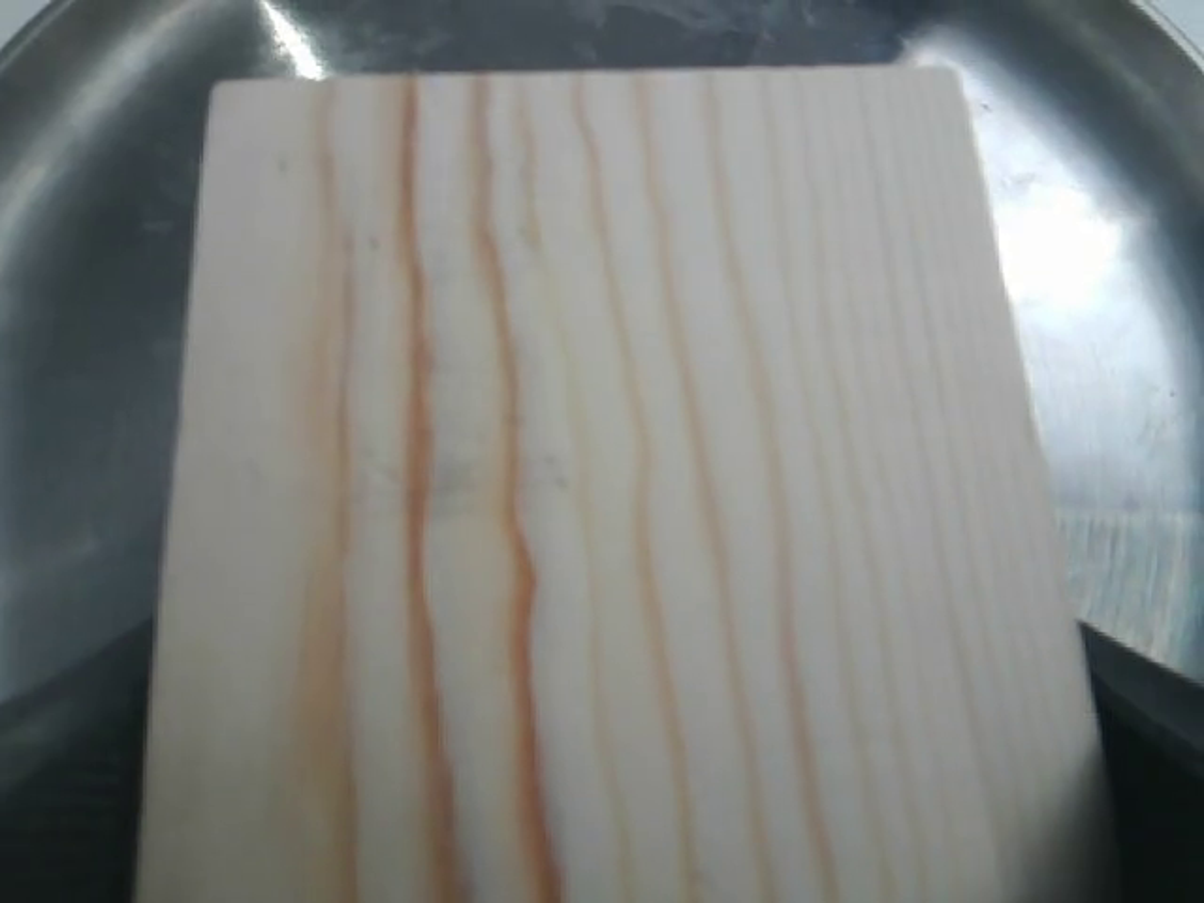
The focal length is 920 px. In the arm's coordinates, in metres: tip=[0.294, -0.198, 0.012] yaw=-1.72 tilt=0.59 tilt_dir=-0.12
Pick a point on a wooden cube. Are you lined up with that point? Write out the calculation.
Wooden cube: pixel (604, 508)
Where the gripper would land: (611, 656)
Error right in the image ≈ 0.000 m
Error up in the image ≈ 0.014 m
Image right, in the arm's axes = (cos(yaw), sin(yaw)) = (cos(-1.72), sin(-1.72)) = (-0.149, -0.989)
Image up, in the arm's axes = (-sin(yaw), cos(yaw)) = (0.989, -0.149)
Move = error right · image right + error up · image up = 0.000 · (-0.149, -0.989) + 0.014 · (0.989, -0.149) = (0.014, -0.002) m
Target = tip + move = (0.294, -0.198) + (0.014, -0.002) = (0.308, -0.200) m
Distance to move = √(0.014² + (-0.002)²) = 0.014 m
Lined up (within 0.02 m)? 0.014 < 0.02, so yes
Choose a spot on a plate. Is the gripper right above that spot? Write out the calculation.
Plate: pixel (1110, 375)
Where the gripper would land: (611, 656)
Error right in the image ≈ 0.086 m
Error up in the image ≈ 0.047 m
Image right, in the arm's axes = (cos(yaw), sin(yaw)) = (cos(-1.72), sin(-1.72)) = (-0.149, -0.989)
Image up, in the arm's axes = (-sin(yaw), cos(yaw)) = (0.989, -0.149)
Move = error right · image right + error up · image up = 0.086 · (-0.149, -0.989) + 0.047 · (0.989, -0.149) = (0.034, -0.092) m
Target = tip + move = (0.294, -0.198) + (0.034, -0.092) = (0.328, -0.290) m
Distance to move = √(0.034² + (-0.092)²) = 0.098 m
Lined up (within 0.02 m)? 0.098 ≥ 0.02, so no
